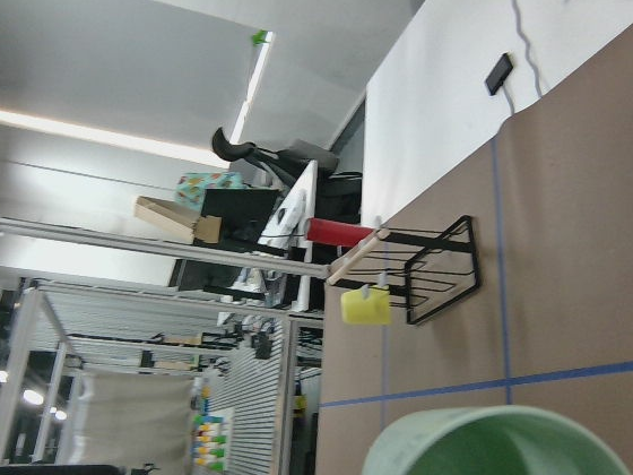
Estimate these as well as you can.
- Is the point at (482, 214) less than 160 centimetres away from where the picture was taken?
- Yes.
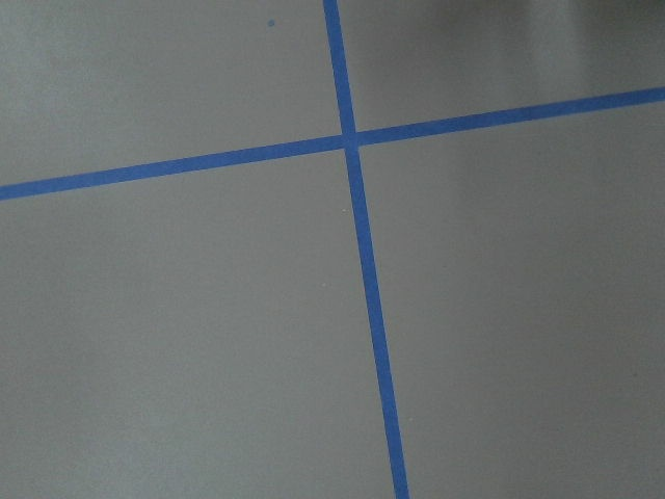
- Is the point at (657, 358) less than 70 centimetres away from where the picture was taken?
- Yes.
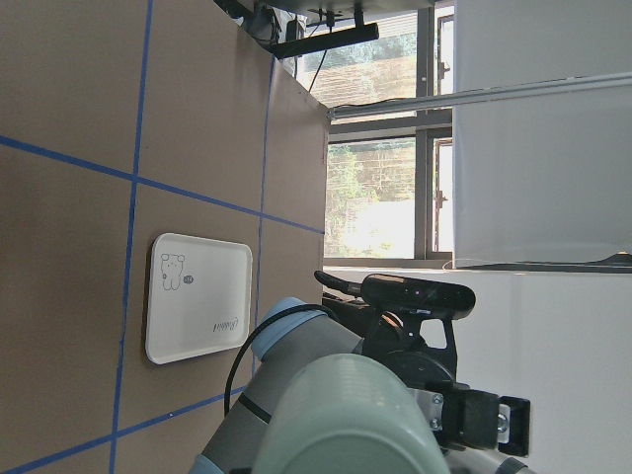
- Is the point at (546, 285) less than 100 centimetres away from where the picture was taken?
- No.
